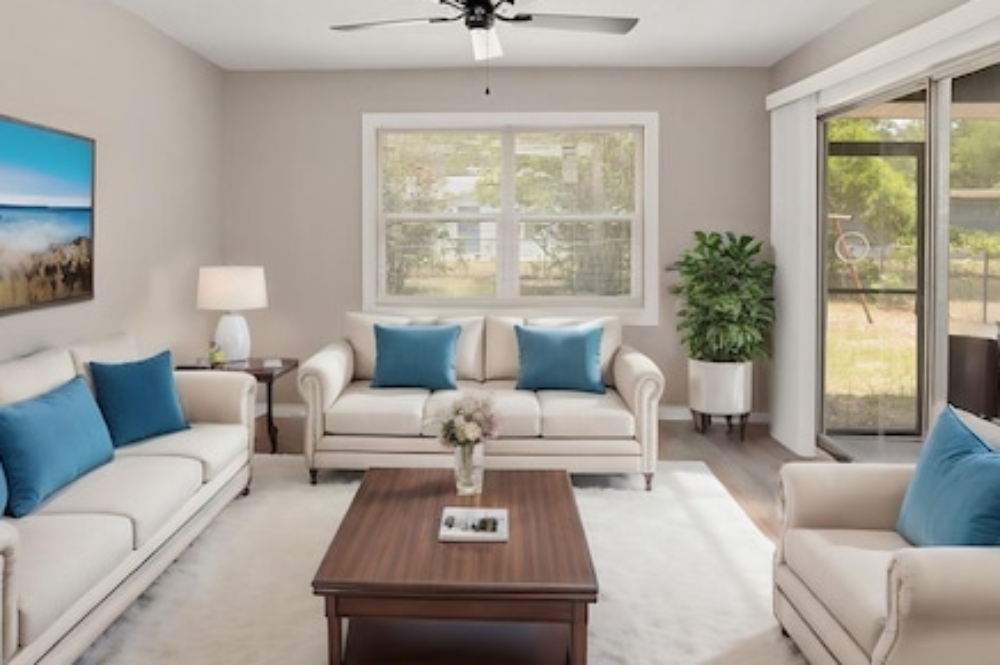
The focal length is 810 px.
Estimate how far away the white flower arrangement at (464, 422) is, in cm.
326.6
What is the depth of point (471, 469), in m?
3.297
